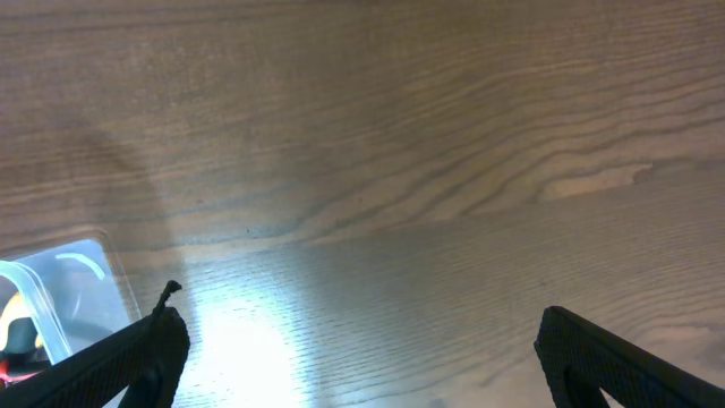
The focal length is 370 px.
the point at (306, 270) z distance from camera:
32.8cm.
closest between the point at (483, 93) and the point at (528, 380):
The point at (483, 93).
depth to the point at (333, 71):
30.5cm.
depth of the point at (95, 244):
30.2cm.
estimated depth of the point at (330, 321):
33.8cm.
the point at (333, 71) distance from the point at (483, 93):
13.2cm.
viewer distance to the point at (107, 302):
31.0cm.
